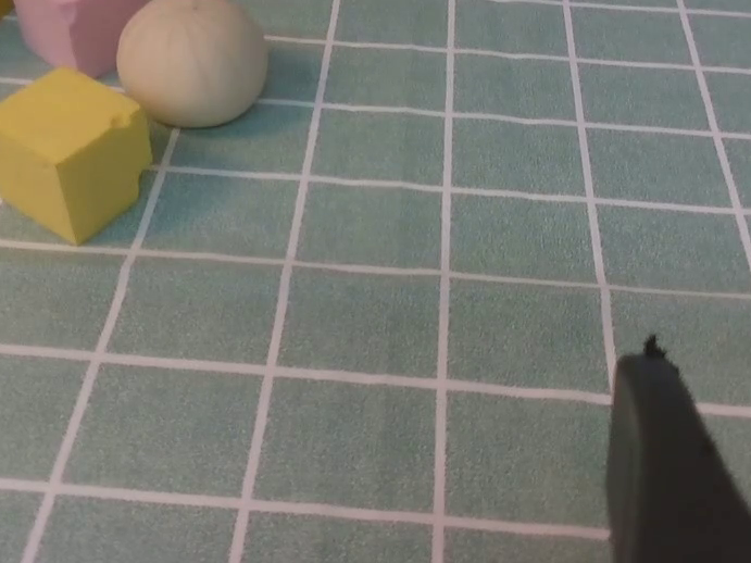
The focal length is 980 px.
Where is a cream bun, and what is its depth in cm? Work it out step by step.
Position in the image: (192, 59)
Opposite edges: (116, 59), (268, 59)
Span in the image = 268 − 116 = 152 px
Real span ≈ 5.2 cm
Depth = focal length × real span / span in the image = 980 × 5.2 / 152 = 33.5 cm
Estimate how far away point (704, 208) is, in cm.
33.1
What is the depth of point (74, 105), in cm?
30.4
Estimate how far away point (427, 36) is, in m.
0.400
